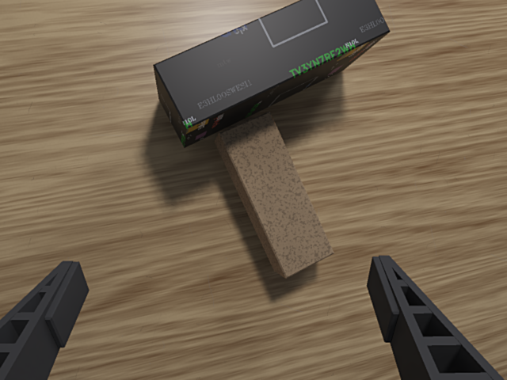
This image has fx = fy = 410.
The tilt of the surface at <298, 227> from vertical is 90 deg.
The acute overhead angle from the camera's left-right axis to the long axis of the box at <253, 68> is 28 deg.
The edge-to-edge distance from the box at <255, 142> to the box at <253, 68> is 0.4 centimeters.
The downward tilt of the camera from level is 79 deg.
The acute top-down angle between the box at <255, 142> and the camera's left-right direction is 65 deg.
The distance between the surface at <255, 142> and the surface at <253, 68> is 4.4 centimeters.
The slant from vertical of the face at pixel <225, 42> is 90 deg.
